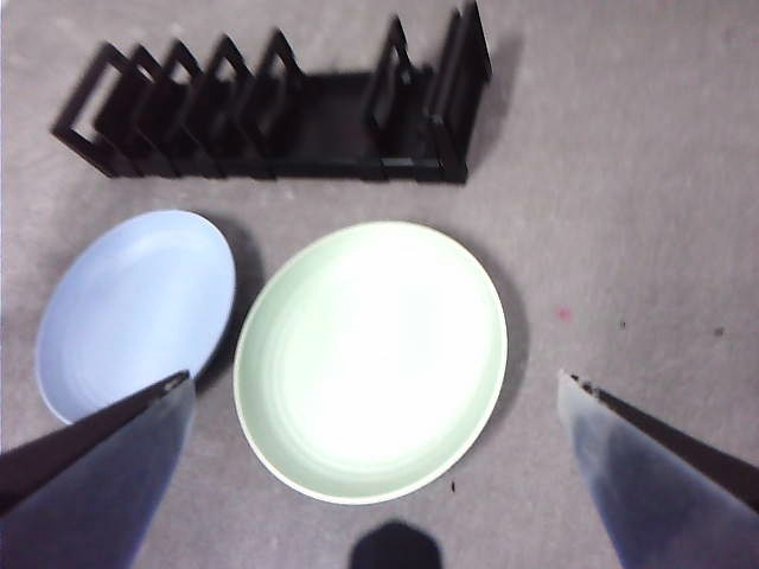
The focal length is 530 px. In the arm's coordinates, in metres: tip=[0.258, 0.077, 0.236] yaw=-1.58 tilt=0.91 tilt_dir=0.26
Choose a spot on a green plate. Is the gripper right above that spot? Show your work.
Green plate: pixel (370, 357)
Going straight down, the gripper lands at: (505, 495)
Error right in the picture ≈ -0.087 m
Error up in the picture ≈ 0.095 m
Picture right, in the arm's axes = (cos(yaw), sin(yaw)) = (cos(-1.58), sin(-1.58)) = (-0.009, -1.000)
Picture up, in the arm's axes = (-sin(yaw), cos(yaw)) = (1.000, -0.009)
Move = error right × picture right + error up × picture up = -0.087 × (-0.009, -1.000) + 0.095 × (1.000, -0.009) = (0.096, 0.086) m
Goal = tip + move = (0.258, 0.077) + (0.096, 0.086) = (0.354, 0.163) m
Distance to move = √(0.096² + 0.086²) = 0.129 m
Lined up (within 0.02 m)? 0.129 ≥ 0.02, so no
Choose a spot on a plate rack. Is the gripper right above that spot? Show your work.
Plate rack: pixel (274, 107)
Going straight down, the gripper lands at: (505, 495)
Error right in the picture ≈ -0.181 m
Error up in the picture ≈ 0.347 m
Picture right, in the arm's axes = (cos(yaw), sin(yaw)) = (cos(-1.58), sin(-1.58)) = (-0.009, -1.000)
Picture up, in the arm's axes = (-sin(yaw), cos(yaw)) = (1.000, -0.009)
Move = error right × picture right + error up × picture up = -0.181 × (-0.009, -1.000) + 0.347 × (1.000, -0.009) = (0.349, 0.178) m
Goal = tip + move = (0.258, 0.077) + (0.349, 0.178) = (0.607, 0.255) m
Distance to move = √(0.349² + 0.178²) = 0.392 m
Lined up (within 0.02 m)? 0.392 ≥ 0.02, so no
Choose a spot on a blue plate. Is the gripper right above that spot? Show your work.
Blue plate: pixel (134, 306)
Going straight down, the gripper lands at: (505, 495)
Error right in the picture ≈ -0.316 m
Error up in the picture ≈ 0.169 m
Picture right, in the arm's axes = (cos(yaw), sin(yaw)) = (cos(-1.58), sin(-1.58)) = (-0.009, -1.000)
Picture up, in the arm's axes = (-sin(yaw), cos(yaw)) = (1.000, -0.009)
Move = error right × picture right + error up × picture up = -0.316 × (-0.009, -1.000) + 0.169 × (1.000, -0.009) = (0.172, 0.314) m
Goal = tip + move = (0.258, 0.077) + (0.172, 0.314) = (0.430, 0.391) m
Distance to move = √(0.172² + 0.314²) = 0.358 m
Lined up (within 0.02 m)? 0.358 ≥ 0.02, so no
